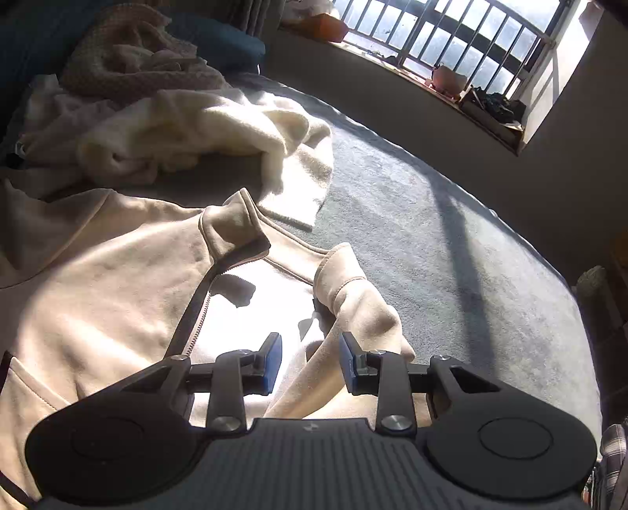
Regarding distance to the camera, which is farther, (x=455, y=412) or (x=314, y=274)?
(x=314, y=274)

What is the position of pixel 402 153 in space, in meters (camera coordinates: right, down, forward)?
(0.246, -0.319, 0.732)

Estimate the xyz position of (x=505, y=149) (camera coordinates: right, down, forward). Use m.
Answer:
(0.929, -0.581, 1.096)

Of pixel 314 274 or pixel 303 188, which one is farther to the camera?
pixel 303 188

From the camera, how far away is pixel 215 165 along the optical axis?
1.390 feet

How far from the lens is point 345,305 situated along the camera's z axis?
0.848 ft

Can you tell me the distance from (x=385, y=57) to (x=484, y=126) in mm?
918

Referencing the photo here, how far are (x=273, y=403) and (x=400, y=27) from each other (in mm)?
2279

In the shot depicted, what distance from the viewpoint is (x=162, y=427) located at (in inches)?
2.02

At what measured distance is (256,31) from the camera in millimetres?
1094

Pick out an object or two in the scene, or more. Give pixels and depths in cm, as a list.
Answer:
- grey-blue bed [431, 219]: 54.7 cm

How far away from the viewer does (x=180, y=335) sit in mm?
243

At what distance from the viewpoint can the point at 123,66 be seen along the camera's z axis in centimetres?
35.0

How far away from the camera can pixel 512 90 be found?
136.9 cm

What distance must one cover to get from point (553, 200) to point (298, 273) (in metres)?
1.464

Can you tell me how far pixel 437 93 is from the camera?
120.6cm

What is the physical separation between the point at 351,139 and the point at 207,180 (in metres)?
0.419

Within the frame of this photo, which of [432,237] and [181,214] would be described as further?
[432,237]
